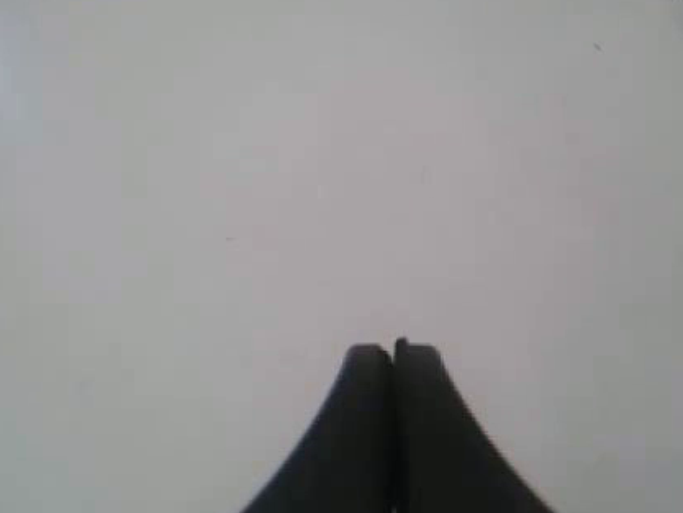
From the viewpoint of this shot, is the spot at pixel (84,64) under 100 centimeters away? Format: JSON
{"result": true}
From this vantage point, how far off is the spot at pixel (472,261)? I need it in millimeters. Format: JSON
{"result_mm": 303}
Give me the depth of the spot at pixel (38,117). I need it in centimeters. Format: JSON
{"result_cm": 40.7}
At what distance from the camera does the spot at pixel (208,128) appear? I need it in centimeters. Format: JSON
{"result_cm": 38.4}
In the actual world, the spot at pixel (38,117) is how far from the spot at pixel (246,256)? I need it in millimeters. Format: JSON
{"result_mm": 158}
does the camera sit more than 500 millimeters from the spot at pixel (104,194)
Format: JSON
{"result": false}
